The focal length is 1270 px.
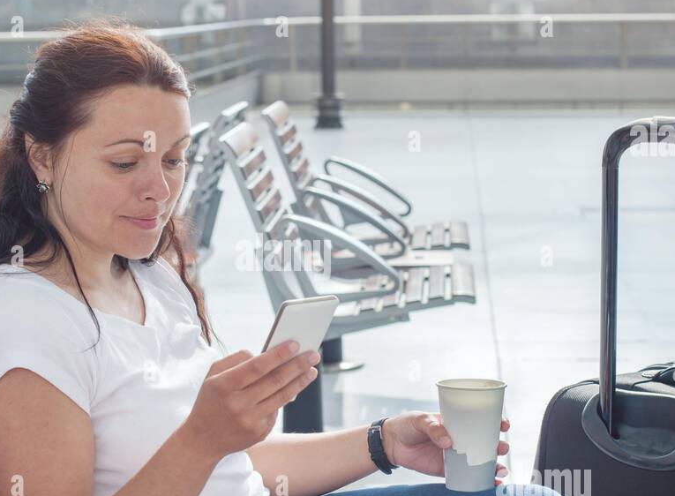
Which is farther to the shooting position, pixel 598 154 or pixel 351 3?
pixel 351 3

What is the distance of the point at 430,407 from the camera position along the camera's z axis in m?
4.31

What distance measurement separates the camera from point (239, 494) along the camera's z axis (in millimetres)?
1813

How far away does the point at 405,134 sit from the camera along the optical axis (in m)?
13.8

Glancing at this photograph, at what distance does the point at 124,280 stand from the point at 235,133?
2.65 m

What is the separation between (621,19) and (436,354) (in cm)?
1314

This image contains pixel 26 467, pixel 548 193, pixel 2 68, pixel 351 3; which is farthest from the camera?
pixel 351 3

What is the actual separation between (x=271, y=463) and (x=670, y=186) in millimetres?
7998

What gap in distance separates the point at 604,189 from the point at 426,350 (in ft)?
9.90

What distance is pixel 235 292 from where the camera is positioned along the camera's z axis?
6363mm

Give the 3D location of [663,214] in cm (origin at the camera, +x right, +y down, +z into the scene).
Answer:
(210, -21, 828)

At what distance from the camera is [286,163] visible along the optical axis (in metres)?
5.32

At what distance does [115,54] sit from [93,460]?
582 millimetres

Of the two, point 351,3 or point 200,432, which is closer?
point 200,432

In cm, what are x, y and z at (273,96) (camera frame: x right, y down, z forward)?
(-91, -214, 1806)

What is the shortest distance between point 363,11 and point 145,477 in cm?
2406

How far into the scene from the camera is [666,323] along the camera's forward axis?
18.1 ft

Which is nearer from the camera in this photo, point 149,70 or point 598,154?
point 149,70

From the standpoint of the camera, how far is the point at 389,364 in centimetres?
501

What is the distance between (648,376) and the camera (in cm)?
232

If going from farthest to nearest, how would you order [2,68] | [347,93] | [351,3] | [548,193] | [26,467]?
[351,3] → [347,93] → [2,68] → [548,193] → [26,467]

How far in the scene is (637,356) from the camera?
4948 mm

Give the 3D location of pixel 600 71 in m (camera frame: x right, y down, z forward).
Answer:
(3.59, -2.42, 17.69)
